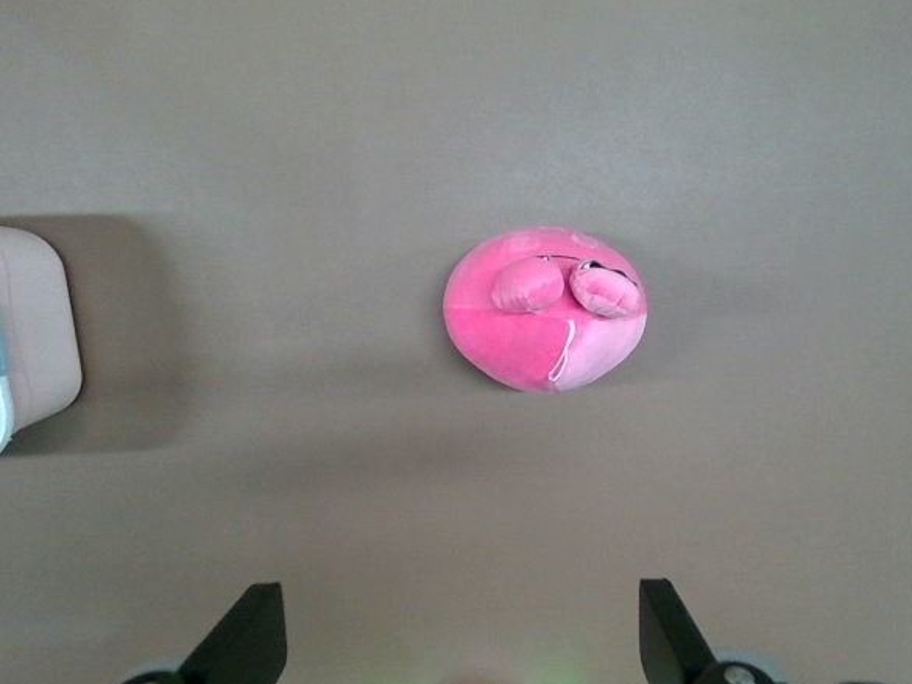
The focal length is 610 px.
Prompt: The toy at pixel 546,307 - right of the hand or not? Answer yes or no.
Response: yes

Prompt: how far ahead along the gripper direction is the toy at pixel 546,307
Use metres.
Response: 0.329

Prompt: Q: Based on the wrist camera image, which vertical direction must the end effector shift to point directly at the toy at pixel 546,307?
Response: up

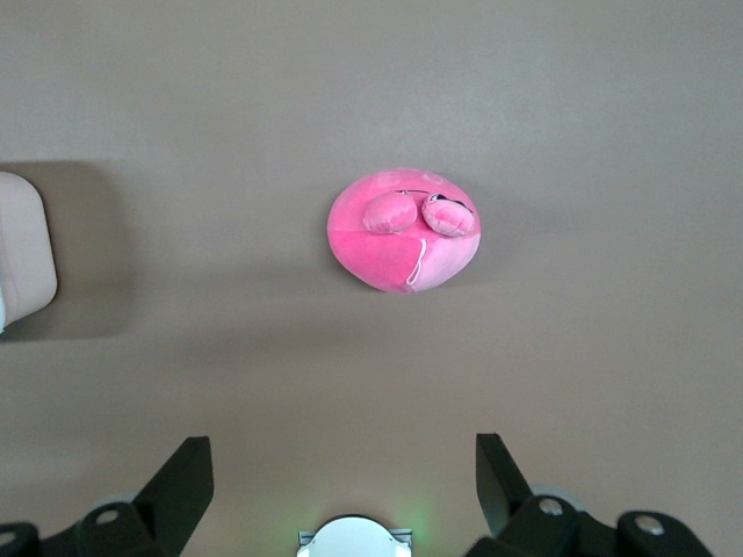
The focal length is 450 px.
Prompt: The toy at pixel 403,226 - right of the hand or not? Answer yes or no.
Response: yes

Prompt: how far ahead along the gripper direction is the toy at pixel 403,226
Use metres.
Response: 0.298

Prompt: Q: Based on the wrist camera image, which vertical direction must the end effector shift to point directly at the toy at pixel 403,226?
Response: up

